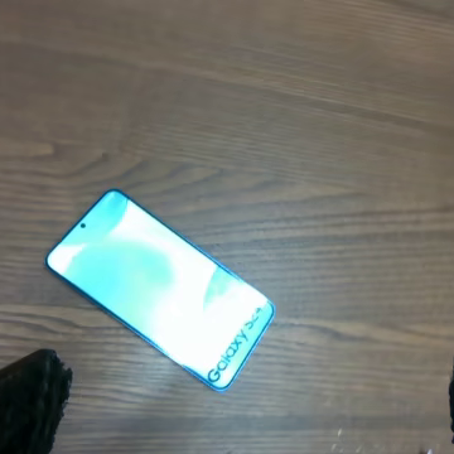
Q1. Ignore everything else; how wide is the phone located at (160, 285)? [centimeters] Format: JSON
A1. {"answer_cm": 7.3}

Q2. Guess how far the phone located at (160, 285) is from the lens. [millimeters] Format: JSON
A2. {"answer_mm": 295}

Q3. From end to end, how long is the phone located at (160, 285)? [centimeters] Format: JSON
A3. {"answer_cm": 15.6}

